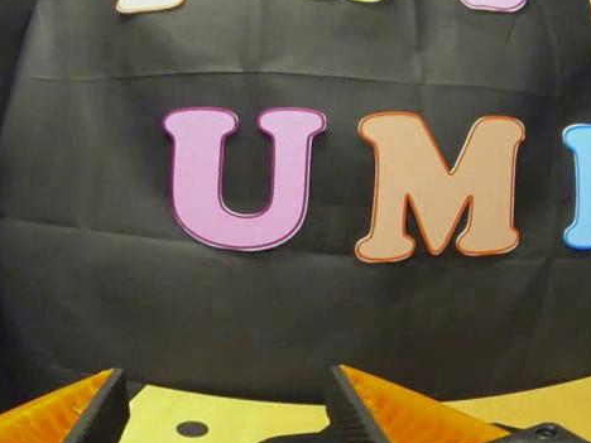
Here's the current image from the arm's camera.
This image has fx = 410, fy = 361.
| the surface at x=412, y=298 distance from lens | 69.9 centimetres |
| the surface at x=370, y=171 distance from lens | 69.9 centimetres |
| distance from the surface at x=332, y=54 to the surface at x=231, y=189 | 35.6 centimetres |
